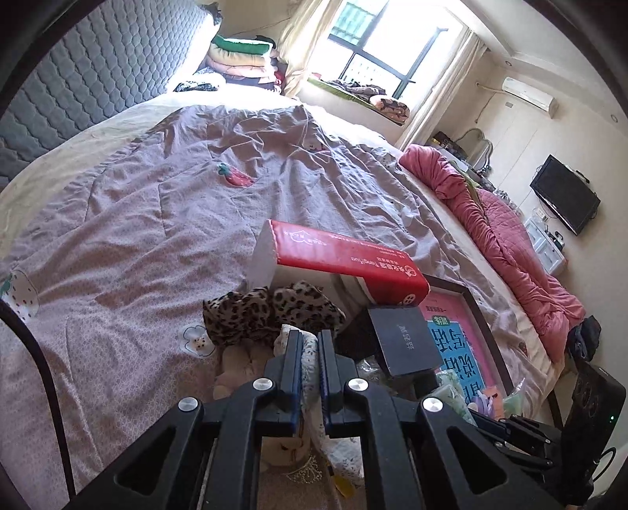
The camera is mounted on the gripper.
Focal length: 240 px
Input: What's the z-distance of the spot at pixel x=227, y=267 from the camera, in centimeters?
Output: 24.6
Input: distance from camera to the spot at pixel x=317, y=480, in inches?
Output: 4.9
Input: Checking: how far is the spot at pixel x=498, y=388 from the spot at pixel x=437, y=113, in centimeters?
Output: 321.0
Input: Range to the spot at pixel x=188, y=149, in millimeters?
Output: 380
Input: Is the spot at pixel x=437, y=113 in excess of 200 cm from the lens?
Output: yes
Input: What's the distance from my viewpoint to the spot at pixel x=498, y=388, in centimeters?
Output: 28.1
